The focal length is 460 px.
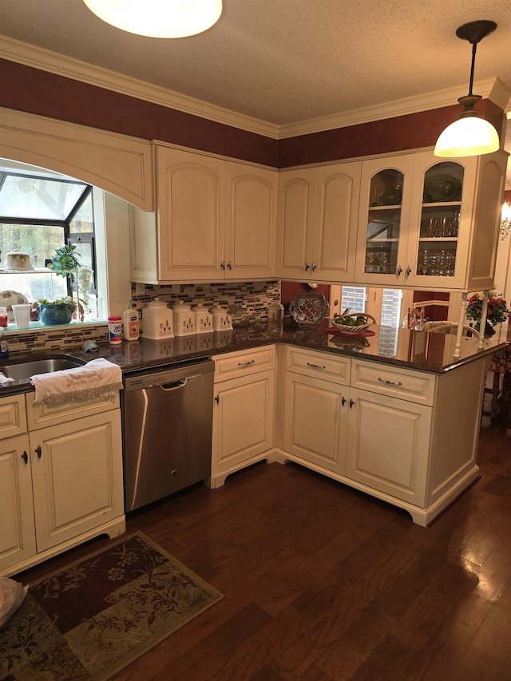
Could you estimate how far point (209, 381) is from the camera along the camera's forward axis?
8.88 ft

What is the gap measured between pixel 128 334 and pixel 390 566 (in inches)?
76.9

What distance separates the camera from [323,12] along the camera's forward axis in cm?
183

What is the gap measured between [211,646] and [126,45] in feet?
8.57

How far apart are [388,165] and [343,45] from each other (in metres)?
0.94

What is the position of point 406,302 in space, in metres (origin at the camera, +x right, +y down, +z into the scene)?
(1.81, -0.46, 5.47)

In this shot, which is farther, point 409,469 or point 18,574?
point 409,469

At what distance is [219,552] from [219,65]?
247cm

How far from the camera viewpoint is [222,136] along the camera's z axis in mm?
3092

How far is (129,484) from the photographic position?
8.00 feet

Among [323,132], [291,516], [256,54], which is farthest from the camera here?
[323,132]

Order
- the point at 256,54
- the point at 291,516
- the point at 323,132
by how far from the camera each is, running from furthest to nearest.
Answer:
1. the point at 323,132
2. the point at 291,516
3. the point at 256,54

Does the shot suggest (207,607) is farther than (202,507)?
No

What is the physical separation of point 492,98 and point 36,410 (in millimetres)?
2863

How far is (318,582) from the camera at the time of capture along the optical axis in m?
2.11

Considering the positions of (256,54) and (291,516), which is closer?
(256,54)

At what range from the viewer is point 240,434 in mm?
3012

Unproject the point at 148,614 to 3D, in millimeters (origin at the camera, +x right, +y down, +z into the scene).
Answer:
(-440, 1131, 1882)

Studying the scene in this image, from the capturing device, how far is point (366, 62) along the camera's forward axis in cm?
229

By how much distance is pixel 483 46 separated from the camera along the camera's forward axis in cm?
208

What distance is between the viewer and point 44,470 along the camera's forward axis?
2068 millimetres

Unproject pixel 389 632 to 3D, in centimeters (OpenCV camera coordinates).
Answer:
(54, 117, 183)

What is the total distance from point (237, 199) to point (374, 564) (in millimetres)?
2403
